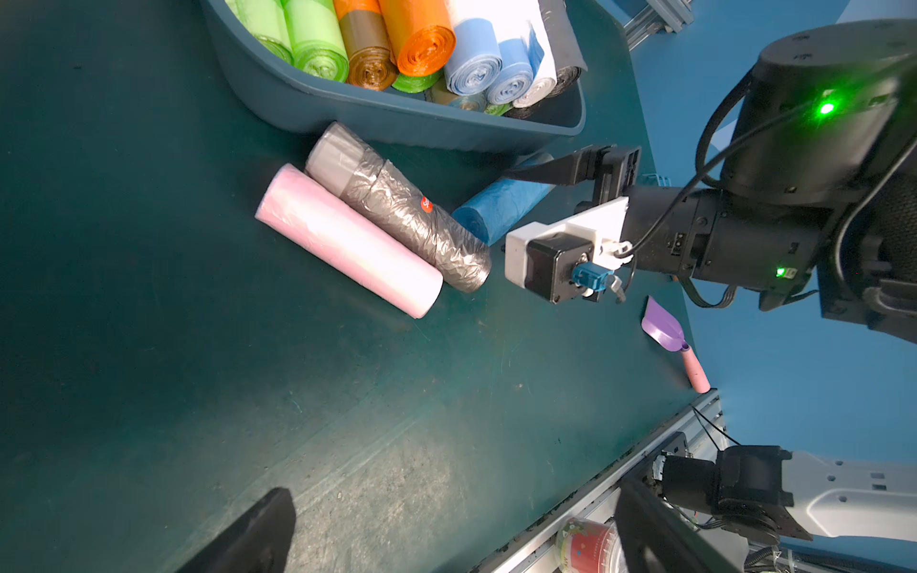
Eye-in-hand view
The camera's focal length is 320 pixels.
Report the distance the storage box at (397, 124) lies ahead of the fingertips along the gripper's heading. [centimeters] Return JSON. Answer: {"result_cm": 20.6}
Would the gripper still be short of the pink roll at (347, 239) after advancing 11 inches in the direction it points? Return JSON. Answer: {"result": false}
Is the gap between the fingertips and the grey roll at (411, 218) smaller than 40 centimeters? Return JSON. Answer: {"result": true}
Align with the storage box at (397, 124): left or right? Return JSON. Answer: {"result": "left"}
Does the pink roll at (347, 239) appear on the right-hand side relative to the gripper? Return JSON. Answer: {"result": false}
